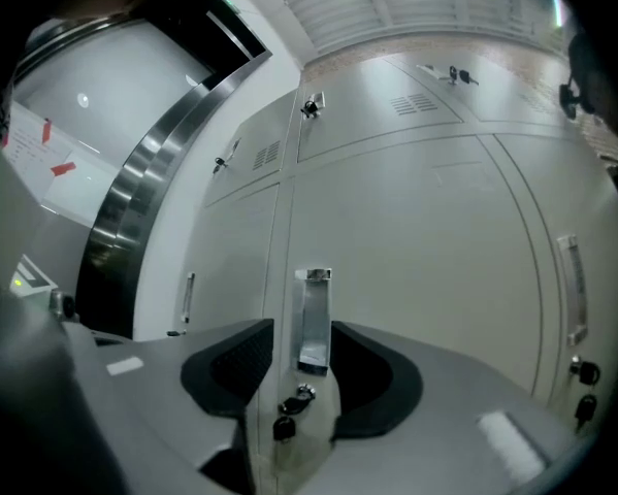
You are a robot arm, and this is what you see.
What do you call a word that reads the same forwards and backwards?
A palindrome
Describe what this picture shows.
A gripper with dark pads is held around a metal handle on a pale grey cabinet, seen through a wide fisheye lens.
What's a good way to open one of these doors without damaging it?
Make sure it's unlocked, then grip the handle firmly and pull gently.
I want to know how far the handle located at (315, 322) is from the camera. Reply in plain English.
Estimated at 14.7 centimeters.
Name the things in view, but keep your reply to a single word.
Cabinets
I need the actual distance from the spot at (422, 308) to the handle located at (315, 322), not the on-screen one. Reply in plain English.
roughly 9.8 centimeters
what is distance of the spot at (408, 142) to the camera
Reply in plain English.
I'd say 15.5 centimeters.
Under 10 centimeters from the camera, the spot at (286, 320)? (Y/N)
N
